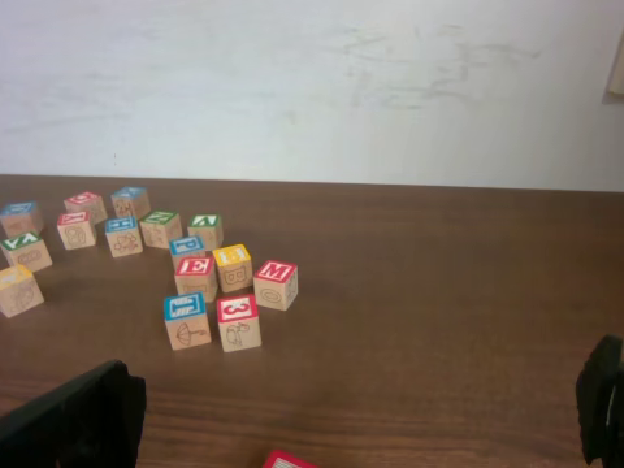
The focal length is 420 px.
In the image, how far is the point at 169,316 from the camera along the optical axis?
33.3 centimetres

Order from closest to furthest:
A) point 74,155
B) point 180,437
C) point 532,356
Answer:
point 180,437
point 532,356
point 74,155

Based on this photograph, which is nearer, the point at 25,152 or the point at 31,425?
the point at 31,425

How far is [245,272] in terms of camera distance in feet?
1.333

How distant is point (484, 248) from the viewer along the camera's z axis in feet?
1.537

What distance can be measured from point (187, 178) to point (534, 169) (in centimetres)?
52.0

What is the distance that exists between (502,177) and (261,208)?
0.356 m

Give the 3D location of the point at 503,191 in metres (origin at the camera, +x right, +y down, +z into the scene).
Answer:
(0.285, -0.063, 0.607)

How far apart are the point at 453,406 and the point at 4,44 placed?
2.266 ft

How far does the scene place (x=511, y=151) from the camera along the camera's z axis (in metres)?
0.590

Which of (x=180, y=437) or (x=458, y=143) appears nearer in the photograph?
(x=180, y=437)

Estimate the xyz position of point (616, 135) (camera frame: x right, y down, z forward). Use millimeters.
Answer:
(431, -139, 564)

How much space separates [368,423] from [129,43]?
1.792 feet

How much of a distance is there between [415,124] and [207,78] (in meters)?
0.291

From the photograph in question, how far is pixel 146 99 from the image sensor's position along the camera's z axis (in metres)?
0.600

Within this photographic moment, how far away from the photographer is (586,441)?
0.087m

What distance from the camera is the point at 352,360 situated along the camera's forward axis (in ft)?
1.072

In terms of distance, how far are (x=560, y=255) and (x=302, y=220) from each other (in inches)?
11.94

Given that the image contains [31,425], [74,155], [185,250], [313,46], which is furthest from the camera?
[74,155]

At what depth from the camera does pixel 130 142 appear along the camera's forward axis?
0.634 meters

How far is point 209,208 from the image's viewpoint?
564mm

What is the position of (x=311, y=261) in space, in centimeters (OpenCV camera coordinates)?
(0.0, 3.0, 45.0)

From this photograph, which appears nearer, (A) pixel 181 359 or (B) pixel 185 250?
(A) pixel 181 359
